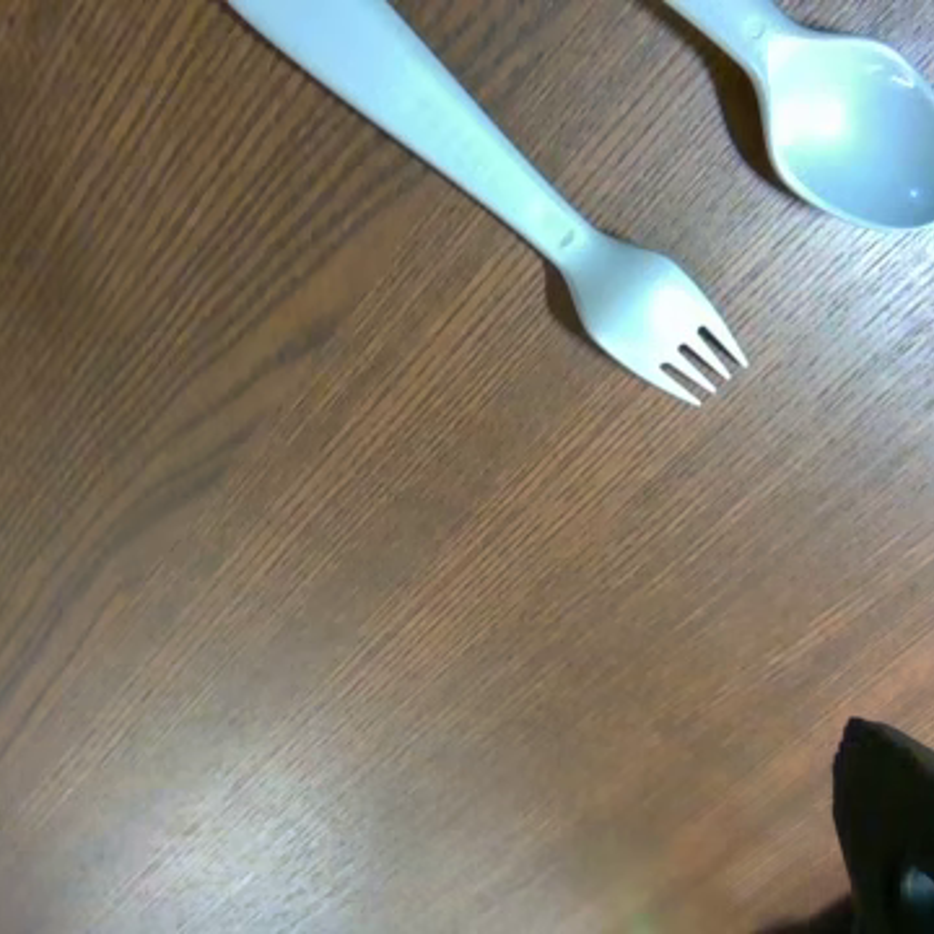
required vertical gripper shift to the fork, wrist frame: 18 millimetres up
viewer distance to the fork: 203 millimetres
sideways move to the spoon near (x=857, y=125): 103 millimetres right
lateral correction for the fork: Right
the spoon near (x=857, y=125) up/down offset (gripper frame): 63 millimetres up
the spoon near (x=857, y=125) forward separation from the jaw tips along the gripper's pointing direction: 128 millimetres
